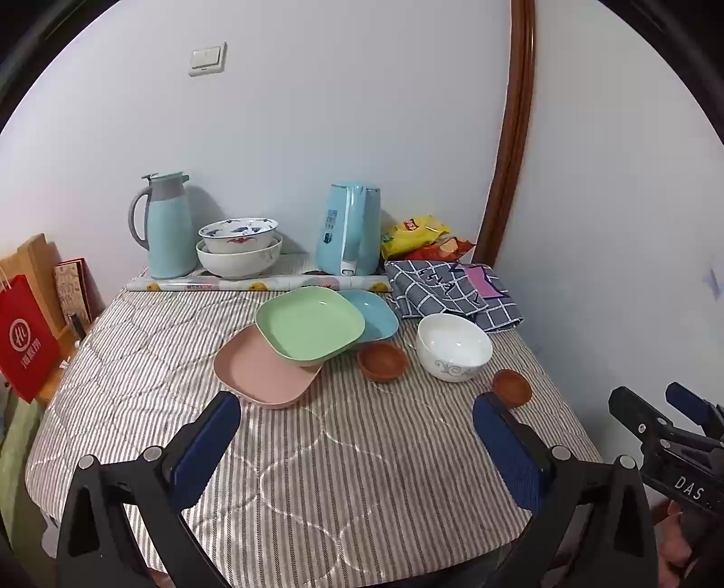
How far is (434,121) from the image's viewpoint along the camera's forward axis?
56.7 cm

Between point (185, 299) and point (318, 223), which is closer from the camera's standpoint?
point (185, 299)

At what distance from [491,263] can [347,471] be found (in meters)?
0.75

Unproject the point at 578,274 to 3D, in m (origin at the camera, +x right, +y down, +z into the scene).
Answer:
(0.488, -0.088, 0.468)

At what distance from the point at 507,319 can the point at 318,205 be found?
20.34 inches

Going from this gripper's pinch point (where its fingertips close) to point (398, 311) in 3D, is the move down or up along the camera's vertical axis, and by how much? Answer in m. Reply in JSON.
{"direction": "up", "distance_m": 0.041}

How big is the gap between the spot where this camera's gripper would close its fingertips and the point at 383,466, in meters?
0.21

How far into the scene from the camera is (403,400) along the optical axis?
1.204ft

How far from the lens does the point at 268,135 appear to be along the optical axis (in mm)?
529

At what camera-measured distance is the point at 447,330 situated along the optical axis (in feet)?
1.47

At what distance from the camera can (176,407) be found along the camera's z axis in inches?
11.73

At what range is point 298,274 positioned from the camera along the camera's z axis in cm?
61.5

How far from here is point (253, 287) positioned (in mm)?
526

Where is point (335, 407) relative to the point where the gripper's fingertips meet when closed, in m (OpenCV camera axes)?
(-0.029, 0.085, 0.215)

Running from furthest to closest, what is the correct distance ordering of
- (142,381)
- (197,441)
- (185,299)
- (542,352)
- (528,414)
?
(542,352)
(185,299)
(528,414)
(142,381)
(197,441)

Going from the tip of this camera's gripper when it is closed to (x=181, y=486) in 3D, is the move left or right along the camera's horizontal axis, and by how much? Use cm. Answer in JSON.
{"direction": "left", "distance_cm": 5.0}

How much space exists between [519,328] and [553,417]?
373 millimetres

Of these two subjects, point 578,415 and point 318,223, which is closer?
point 578,415

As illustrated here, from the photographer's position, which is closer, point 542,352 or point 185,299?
point 185,299

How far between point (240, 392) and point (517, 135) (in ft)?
2.84

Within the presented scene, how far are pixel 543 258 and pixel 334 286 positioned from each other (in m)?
0.52

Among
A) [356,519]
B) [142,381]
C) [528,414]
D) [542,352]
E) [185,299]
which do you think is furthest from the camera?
[542,352]

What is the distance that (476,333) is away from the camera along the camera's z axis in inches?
16.84

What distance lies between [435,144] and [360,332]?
55.5 cm

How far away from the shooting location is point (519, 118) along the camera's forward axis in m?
0.52

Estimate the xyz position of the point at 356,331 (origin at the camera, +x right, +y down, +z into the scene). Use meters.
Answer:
(-0.001, 0.023, 0.391)

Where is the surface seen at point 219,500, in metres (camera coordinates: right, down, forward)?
(-0.145, 0.196, 0.218)
